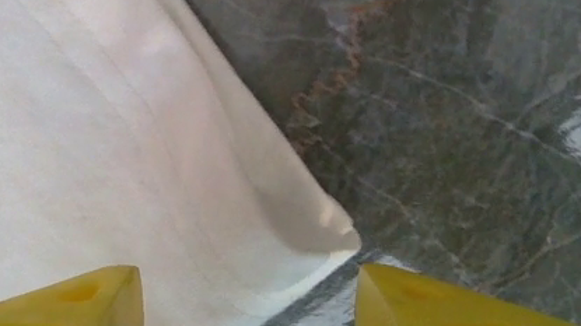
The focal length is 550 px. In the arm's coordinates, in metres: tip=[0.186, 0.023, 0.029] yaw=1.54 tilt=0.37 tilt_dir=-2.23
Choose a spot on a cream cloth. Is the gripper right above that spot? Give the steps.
Cream cloth: at (21, 119)
Spot straight below the gripper: (273, 241)
Error right in the image ~ -0.056 m
Error up in the image ~ 0.021 m
Image right, in the arm's axes = (cos(yaw), sin(yaw)) = (cos(1.54), sin(1.54)) = (0.031, 1.000)
Image up, in the arm's axes = (-sin(yaw), cos(yaw)) = (-1.000, 0.031)
Move = error right * image right + error up * image up = -0.056 * (0.031, 1.000) + 0.021 * (-1.000, 0.031) = (-0.023, -0.055) m
New position = tip + move = (0.186, 0.023) + (-0.023, -0.055) = (0.163, -0.032) m
Distance to move = sqrt((-0.023)**2 + (-0.055)**2) = 0.060 m
Lined up (within 0.02 m)? 0.060 >= 0.02, so no
